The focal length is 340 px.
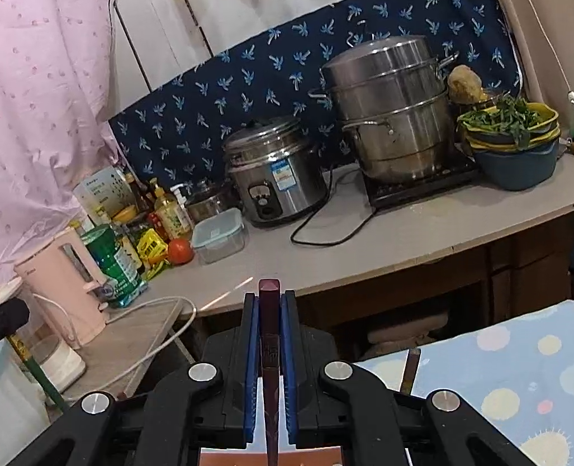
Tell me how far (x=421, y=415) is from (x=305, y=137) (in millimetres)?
916

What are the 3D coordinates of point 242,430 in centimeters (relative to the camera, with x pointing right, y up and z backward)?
(-0.9, -4.3, -6.5)

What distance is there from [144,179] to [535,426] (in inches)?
53.62

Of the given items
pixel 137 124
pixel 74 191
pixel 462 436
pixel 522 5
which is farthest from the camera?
pixel 137 124

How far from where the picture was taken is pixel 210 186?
1152 mm

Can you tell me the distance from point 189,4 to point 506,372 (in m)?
1.390

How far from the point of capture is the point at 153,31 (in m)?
1.096

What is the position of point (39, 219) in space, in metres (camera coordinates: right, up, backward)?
(-0.707, 0.032, -0.809)

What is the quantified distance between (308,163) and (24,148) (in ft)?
2.806

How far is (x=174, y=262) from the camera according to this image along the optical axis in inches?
38.53

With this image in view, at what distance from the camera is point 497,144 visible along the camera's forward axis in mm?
599

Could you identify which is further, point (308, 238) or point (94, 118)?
point (94, 118)

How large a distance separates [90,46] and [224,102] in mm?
583

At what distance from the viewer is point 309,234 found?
2.768 feet

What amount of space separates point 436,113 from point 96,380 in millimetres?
912

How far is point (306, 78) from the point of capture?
40.59 inches

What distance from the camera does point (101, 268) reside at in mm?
802

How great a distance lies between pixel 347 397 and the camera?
0.071 metres

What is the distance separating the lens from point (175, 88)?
1.092m

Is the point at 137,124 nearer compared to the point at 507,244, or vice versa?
the point at 507,244

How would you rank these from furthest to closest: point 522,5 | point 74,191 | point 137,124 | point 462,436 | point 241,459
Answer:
point 137,124 → point 74,191 → point 522,5 → point 241,459 → point 462,436

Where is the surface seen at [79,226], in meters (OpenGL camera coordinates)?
(-0.663, 0.017, -0.969)
